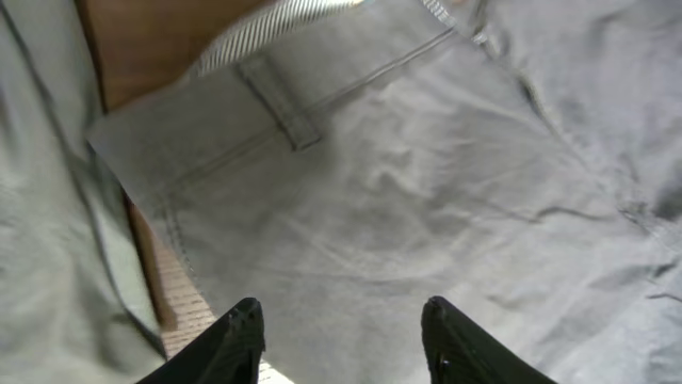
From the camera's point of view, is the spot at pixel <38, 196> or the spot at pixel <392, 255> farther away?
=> The spot at pixel <392, 255> is the more distant one.
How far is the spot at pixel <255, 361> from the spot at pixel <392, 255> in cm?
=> About 12.1 centimeters, straight-line.
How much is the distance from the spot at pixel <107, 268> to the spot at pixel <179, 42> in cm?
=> Just about 10.7 centimeters.
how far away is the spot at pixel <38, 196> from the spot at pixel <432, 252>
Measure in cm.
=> About 18.6 centimeters apart.
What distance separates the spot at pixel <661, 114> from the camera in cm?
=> The spot at pixel <661, 114> sits about 25.5 centimeters away.
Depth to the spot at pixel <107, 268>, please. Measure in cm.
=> It's 13.9 centimeters away.
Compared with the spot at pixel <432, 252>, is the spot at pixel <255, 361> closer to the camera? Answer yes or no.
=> yes
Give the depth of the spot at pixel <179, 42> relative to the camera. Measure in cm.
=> It's roughly 16.5 centimeters from the lens.
